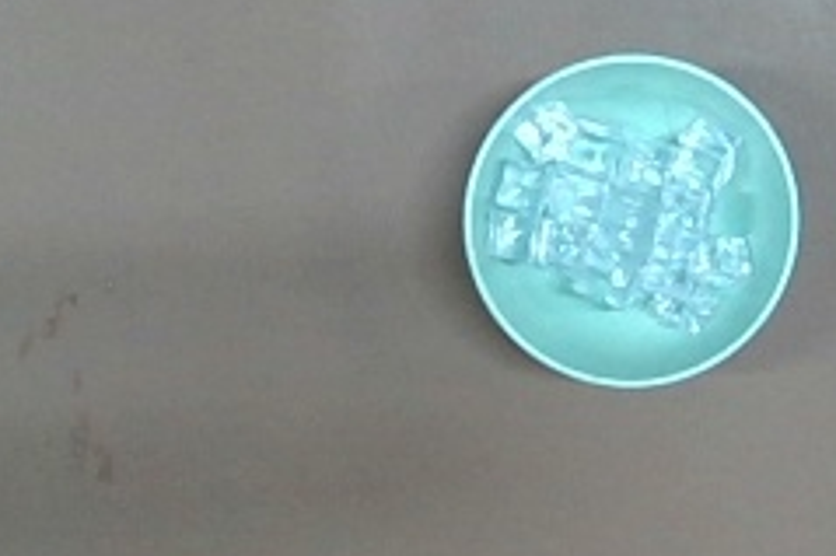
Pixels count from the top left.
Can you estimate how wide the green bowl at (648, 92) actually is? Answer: 135 millimetres
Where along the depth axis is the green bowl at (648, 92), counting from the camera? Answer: 562 millimetres
